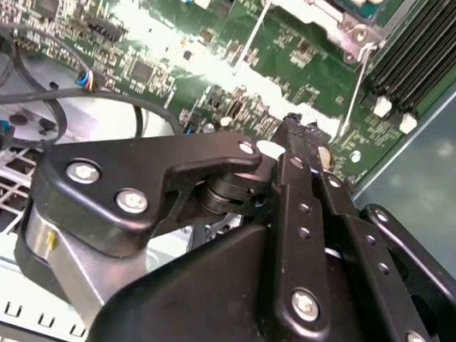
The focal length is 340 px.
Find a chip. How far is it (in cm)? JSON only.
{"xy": [46, 4], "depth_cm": 18.4}
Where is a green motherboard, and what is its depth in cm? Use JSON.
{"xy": [164, 49], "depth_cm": 19.6}
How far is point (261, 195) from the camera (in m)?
0.12
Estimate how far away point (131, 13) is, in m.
0.19
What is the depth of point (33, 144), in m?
0.22
